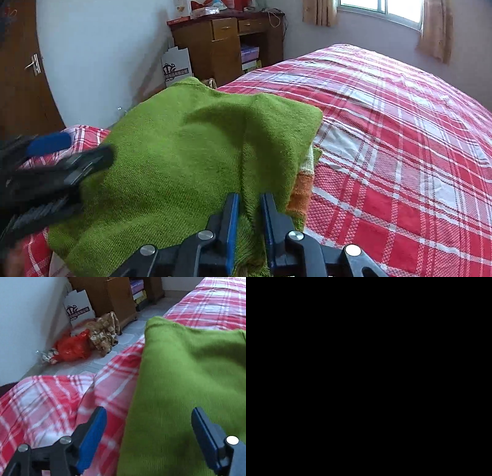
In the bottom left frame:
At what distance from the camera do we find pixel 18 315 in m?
1.15

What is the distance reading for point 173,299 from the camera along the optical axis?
1.98 m

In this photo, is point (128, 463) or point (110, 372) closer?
point (128, 463)

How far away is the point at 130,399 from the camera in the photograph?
0.21 meters

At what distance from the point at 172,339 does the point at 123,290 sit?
1439 millimetres

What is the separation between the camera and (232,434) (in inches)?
4.09

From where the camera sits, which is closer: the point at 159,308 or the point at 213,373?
the point at 213,373

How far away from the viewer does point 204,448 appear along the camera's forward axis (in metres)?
0.08

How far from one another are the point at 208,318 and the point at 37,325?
5.046 ft

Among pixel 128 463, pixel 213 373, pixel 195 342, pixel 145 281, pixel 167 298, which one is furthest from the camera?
pixel 167 298

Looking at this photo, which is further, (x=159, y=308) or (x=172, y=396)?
(x=159, y=308)

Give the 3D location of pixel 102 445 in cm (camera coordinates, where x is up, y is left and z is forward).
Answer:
(-7.8, 2.5, 16.4)

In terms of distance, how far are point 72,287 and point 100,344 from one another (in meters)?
0.79

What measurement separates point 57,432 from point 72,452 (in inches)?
4.93

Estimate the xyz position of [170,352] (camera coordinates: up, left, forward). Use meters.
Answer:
(0.029, -0.057, 0.182)

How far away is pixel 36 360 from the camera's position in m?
1.45

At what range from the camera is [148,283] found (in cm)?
174.5

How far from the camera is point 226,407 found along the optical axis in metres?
0.12

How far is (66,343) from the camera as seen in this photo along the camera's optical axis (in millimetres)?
1441

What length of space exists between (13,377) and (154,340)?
1554mm

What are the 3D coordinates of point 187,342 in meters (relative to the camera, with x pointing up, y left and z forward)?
(0.049, -0.091, 0.207)

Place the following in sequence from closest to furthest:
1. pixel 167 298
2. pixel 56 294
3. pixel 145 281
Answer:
pixel 56 294 → pixel 145 281 → pixel 167 298

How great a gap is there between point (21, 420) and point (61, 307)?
62.72 inches
